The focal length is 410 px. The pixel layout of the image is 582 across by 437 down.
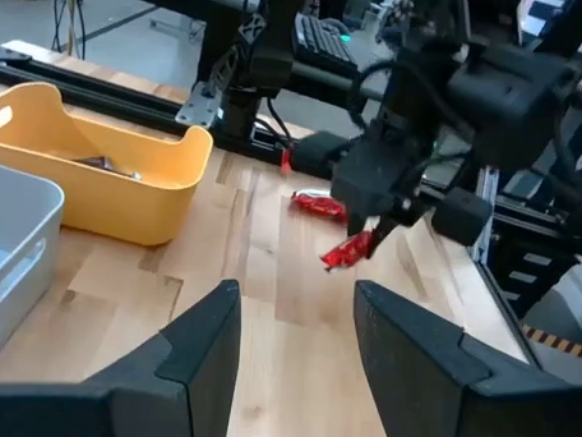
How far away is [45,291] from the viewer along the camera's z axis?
1.018 ft

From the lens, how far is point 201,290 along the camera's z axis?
367 mm

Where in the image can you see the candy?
(346, 251)

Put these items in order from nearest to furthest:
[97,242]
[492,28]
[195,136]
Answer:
[492,28], [97,242], [195,136]

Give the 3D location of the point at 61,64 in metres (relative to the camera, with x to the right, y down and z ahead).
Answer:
(-0.365, -0.245, 0.633)

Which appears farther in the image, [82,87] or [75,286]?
[82,87]

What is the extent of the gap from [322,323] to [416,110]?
0.664ft

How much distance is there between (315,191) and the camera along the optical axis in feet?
1.779

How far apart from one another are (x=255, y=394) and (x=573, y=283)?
109.53 inches

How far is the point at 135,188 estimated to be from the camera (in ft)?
1.100

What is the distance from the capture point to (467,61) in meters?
0.300

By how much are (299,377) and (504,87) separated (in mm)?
255

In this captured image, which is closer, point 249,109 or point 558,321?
point 249,109

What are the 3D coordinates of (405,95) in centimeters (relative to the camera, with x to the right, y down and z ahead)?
(8.9, -9.7, 33.4)

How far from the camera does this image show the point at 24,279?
26.0cm

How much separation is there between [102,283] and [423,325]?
0.317 metres

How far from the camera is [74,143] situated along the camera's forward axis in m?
0.447

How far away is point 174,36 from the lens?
376.0 centimetres
